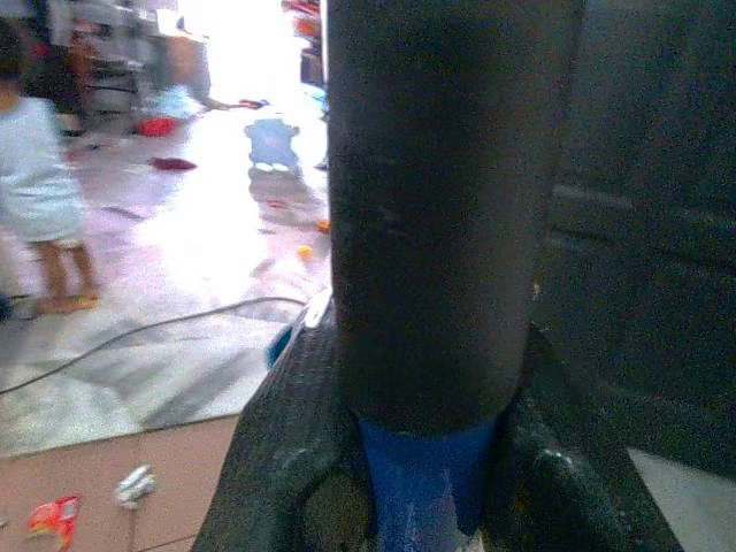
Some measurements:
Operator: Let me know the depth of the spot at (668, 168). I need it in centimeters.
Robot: Around 83.8cm.
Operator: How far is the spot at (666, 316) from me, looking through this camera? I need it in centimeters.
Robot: Around 93.1cm.
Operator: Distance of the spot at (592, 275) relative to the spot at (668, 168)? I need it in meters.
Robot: Around 0.238m.
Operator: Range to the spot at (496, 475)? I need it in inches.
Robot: Around 2.6in.
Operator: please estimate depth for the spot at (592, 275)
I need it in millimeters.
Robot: Around 946mm.
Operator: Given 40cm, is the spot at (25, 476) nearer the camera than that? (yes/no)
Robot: No.
